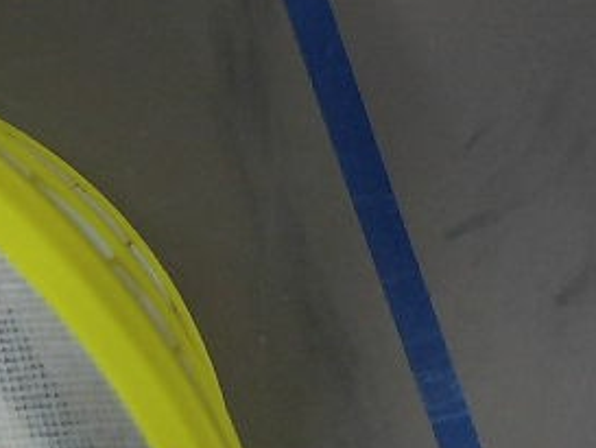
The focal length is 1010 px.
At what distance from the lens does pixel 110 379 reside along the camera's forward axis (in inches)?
4.80

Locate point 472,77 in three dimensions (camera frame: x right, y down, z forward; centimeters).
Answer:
(4.1, -3.4, 25.1)

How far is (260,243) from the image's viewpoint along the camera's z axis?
246 millimetres

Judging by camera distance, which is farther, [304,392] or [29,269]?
[304,392]

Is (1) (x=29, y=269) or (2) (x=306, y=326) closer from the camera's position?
(1) (x=29, y=269)

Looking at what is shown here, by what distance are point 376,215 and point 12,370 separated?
0.12m

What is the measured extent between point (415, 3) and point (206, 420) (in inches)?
5.95

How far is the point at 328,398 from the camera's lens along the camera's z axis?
0.815 ft

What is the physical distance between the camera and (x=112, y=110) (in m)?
0.24

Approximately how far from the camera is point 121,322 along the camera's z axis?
122mm

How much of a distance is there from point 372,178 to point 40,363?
118 mm

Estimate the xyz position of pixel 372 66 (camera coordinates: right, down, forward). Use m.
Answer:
(0.017, -0.037, 0.248)

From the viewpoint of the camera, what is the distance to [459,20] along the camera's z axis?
0.25 metres

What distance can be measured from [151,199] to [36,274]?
12.4 centimetres

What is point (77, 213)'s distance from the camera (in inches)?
5.55

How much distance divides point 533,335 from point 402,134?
5.9cm

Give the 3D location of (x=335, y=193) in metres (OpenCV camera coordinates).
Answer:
(0.009, -0.007, 0.248)

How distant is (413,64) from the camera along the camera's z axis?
0.25 meters

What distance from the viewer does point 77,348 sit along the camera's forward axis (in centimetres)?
15.0

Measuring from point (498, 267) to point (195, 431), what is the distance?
144mm

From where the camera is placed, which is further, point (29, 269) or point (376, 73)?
point (376, 73)
